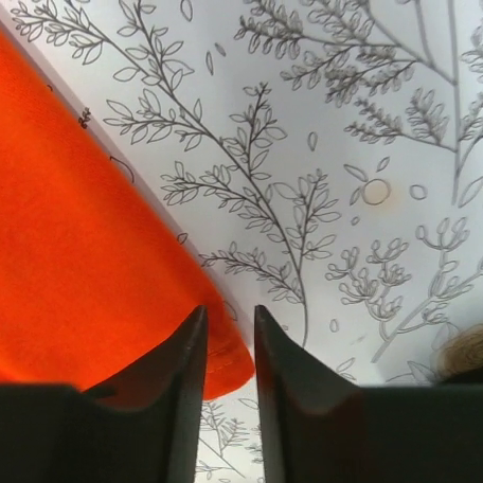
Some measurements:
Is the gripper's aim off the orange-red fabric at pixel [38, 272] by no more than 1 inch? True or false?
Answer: False
